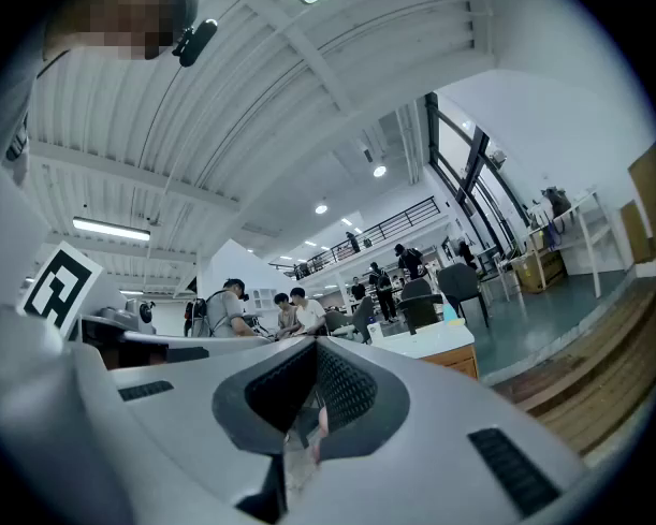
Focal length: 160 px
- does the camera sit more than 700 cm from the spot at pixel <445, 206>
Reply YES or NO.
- NO
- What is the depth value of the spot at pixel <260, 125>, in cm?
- about 124.9 cm
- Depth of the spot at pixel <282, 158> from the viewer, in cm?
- about 163.2 cm
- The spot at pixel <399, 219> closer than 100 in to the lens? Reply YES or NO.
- NO
